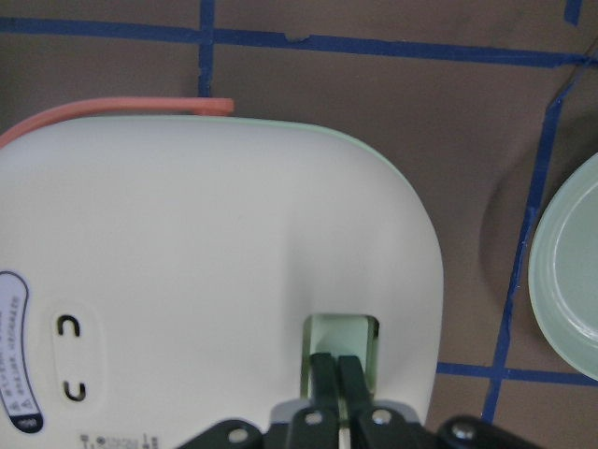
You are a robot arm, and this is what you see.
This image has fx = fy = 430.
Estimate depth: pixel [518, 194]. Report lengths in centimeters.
roughly 31.6 cm
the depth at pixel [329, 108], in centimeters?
roughly 30.7 cm
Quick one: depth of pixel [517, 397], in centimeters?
roughly 35.5 cm
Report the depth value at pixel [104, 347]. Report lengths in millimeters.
roughly 152 mm
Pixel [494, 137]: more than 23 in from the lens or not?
no
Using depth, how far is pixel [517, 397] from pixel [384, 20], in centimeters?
roughly 31.3 cm
